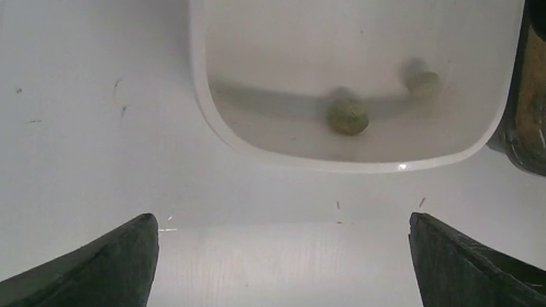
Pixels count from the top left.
Identify whether the white tray at x=321, y=1 is left or right of the gripper in the image.

right

How far past the fingertips, in the pointing direction, is the white tray at x=321, y=1? Use millimeters. No need to be exact.

259

